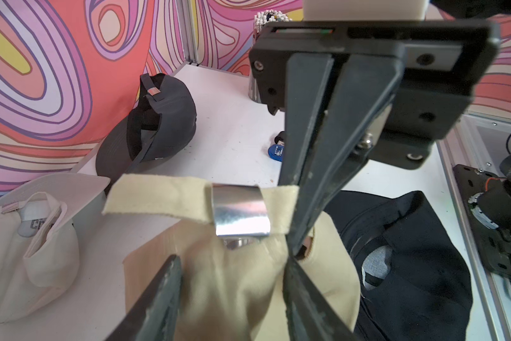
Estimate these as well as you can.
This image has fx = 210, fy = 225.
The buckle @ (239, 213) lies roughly 33 mm from the fingertips.
